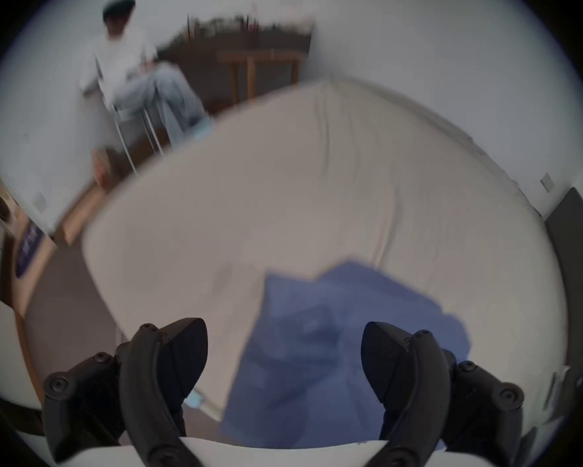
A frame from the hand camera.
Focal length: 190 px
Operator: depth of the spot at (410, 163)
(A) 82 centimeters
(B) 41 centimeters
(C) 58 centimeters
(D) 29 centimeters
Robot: (B)
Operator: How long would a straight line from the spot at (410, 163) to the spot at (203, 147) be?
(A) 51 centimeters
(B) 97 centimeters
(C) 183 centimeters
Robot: (A)
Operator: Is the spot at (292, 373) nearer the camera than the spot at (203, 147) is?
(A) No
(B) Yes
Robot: (B)
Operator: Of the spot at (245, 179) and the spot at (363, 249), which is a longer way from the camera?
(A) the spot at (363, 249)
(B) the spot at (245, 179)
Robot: (B)
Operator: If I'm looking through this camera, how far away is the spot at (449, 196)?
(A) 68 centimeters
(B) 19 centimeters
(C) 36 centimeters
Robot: (C)
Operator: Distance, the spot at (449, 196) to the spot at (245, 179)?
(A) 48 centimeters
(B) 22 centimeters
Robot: (A)
